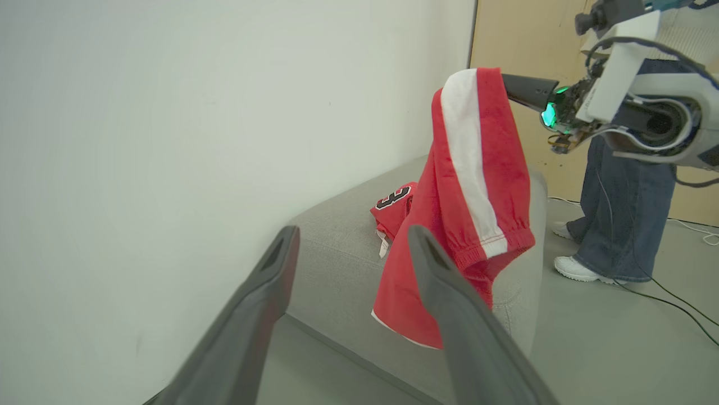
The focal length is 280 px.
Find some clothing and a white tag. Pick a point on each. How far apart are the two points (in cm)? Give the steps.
Clothing: pixel (470, 203), depth ≈ 26.4 cm
White tag: pixel (380, 234), depth ≈ 53.2 cm
Difference across the image ≈ 9.4 cm
Depth difference = 53.2 - 26.4 = 26.8 cm
Straight-line distance = √(difference across the image² + depth difference²) = √(9.4² + 26.8²) = 28.4 cm
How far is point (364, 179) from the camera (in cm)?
100.1
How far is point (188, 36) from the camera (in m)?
0.424
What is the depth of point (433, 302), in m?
0.085
